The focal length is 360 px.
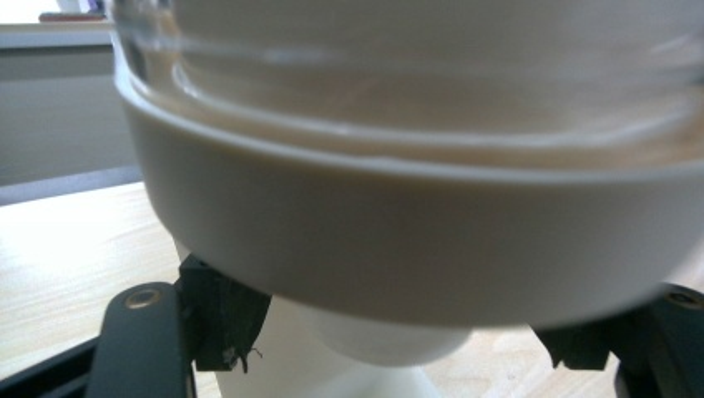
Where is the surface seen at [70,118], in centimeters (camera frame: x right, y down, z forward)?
(-63.9, -18.4, 81.1)

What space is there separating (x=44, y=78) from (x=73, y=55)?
0.262ft

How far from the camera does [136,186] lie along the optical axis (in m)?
0.416

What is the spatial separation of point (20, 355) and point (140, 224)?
142 mm

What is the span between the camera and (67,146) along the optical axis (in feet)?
2.676

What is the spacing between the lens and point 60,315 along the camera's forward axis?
0.836ft

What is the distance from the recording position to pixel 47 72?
774mm

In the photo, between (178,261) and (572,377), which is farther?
(178,261)

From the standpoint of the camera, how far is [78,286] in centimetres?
28.0

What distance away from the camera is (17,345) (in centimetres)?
23.5

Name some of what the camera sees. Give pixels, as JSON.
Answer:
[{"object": "bottom cup", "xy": [391, 335]}]

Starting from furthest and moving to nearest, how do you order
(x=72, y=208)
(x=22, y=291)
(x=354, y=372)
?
(x=72, y=208)
(x=22, y=291)
(x=354, y=372)

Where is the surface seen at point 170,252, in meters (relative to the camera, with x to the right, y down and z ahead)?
(-0.159, 0.047, 0.314)

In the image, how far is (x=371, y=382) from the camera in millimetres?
199

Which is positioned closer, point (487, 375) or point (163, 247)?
point (487, 375)

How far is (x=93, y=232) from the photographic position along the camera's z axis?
339 mm

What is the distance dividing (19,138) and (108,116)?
0.564ft

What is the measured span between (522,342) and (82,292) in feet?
1.056
